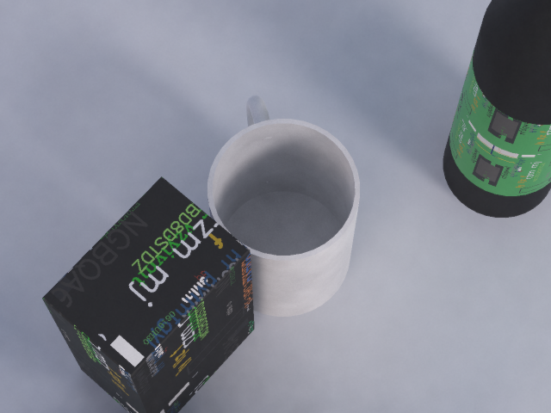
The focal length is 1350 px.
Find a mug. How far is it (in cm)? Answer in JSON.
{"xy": [287, 208], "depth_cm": 90.0}
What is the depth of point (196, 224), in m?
0.733
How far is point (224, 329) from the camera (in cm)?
80.4
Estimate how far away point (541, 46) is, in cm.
70.7
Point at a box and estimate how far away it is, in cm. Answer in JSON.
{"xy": [156, 303], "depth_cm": 71.8}
